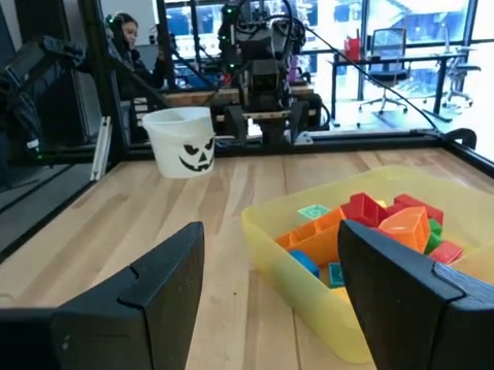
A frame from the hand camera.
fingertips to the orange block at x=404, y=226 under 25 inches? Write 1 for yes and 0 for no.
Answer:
1
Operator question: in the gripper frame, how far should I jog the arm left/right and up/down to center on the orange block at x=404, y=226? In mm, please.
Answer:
Move 144 millimeters right and 99 millimeters down.
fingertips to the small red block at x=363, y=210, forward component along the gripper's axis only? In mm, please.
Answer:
The small red block at x=363, y=210: 257 millimeters.
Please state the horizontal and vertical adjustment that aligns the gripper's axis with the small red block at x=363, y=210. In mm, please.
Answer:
It's 125 millimeters right and 111 millimeters down.
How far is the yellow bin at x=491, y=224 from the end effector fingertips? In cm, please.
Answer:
Something like 38.1 centimeters.
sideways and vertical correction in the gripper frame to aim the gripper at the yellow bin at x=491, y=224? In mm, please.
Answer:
Shift 268 millimeters right and 121 millimeters down.
